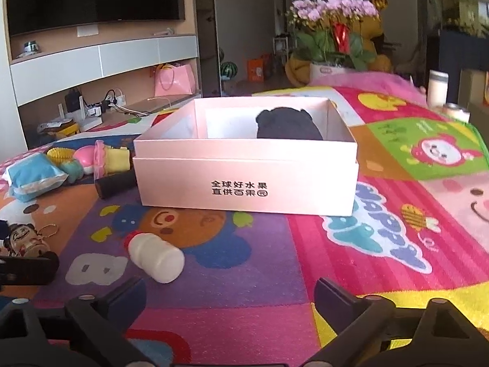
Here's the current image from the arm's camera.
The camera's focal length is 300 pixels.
> Could you tell me whether the white bottle would fit into a gap 1.2 centimeters wide?
No.
